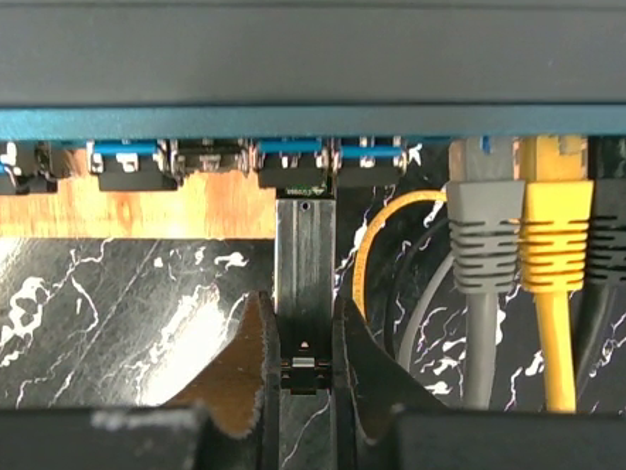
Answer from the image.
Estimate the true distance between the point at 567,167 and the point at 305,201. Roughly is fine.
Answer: Roughly 5 centimetres.
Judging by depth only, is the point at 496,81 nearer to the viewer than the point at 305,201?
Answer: Yes.
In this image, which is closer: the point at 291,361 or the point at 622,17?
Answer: The point at 622,17.
